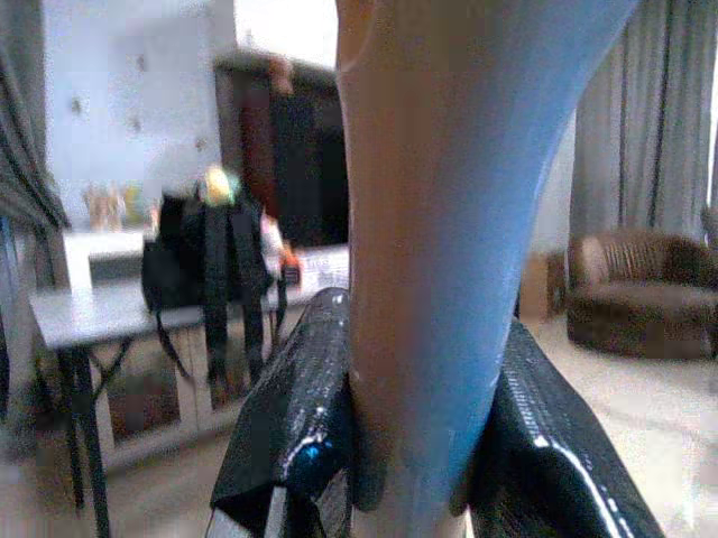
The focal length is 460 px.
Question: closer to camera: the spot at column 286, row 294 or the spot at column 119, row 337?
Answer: The spot at column 119, row 337.

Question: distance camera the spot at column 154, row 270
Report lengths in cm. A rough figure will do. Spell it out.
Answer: Ninety-five centimetres.

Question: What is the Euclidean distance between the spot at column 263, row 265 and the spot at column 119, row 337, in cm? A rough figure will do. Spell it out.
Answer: Thirty-two centimetres.

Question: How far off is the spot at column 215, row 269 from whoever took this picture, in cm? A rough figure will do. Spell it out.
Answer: Ninety-two centimetres.

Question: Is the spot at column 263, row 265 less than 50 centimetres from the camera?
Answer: No.

